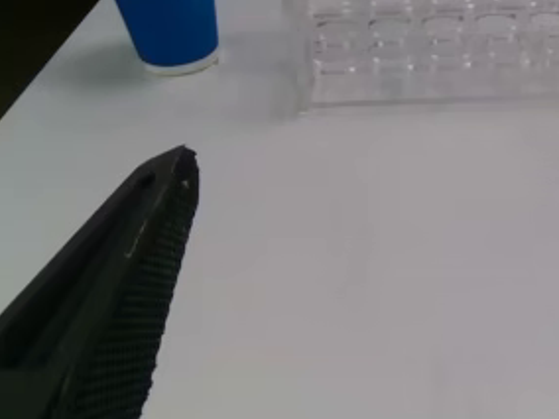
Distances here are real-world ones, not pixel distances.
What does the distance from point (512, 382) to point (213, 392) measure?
0.123m

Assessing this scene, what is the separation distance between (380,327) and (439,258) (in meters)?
0.050

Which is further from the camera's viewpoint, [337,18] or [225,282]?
[337,18]

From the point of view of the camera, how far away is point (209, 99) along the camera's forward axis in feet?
1.461

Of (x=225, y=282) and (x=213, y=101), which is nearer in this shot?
(x=225, y=282)

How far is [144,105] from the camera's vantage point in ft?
1.475

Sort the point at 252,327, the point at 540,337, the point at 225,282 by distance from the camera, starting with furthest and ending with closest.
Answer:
the point at 225,282, the point at 252,327, the point at 540,337

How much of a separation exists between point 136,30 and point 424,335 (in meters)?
0.298

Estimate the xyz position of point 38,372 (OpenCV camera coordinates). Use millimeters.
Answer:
(-27, 18, 77)

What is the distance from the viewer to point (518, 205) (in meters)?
0.323

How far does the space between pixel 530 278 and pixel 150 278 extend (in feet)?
0.762

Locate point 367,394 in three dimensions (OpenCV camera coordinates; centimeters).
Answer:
(3.6, 7.5, 25.8)

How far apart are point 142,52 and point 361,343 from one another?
0.289 m

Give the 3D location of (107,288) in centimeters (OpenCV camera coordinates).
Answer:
(-2.2, 1.0, 8.9)

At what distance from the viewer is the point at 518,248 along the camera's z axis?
30.1 cm

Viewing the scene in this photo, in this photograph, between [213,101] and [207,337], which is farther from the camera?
[213,101]

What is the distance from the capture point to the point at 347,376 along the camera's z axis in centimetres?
26.6

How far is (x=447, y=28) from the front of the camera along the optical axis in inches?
14.62

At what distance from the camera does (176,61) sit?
466 millimetres

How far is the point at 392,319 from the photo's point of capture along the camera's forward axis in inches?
11.12

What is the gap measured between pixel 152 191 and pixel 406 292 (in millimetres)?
206

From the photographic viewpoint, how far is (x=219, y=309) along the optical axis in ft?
0.998

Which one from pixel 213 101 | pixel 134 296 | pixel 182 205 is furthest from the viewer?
pixel 213 101
